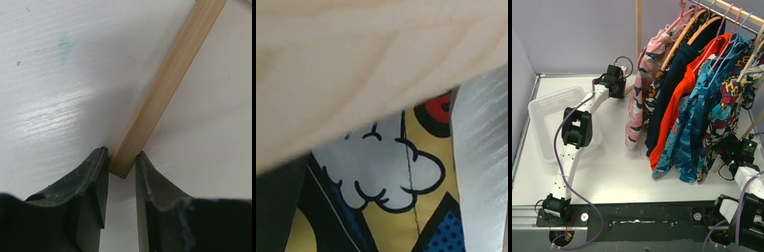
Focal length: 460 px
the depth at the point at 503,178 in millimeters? 161mm
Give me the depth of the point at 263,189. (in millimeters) 122mm
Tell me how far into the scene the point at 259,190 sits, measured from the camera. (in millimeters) 120mm
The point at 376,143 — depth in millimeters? 166mm
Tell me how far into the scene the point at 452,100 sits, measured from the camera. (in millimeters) 163mm
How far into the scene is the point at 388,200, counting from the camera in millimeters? 169mm
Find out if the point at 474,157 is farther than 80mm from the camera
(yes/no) Yes
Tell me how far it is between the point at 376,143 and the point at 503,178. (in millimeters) 46mm
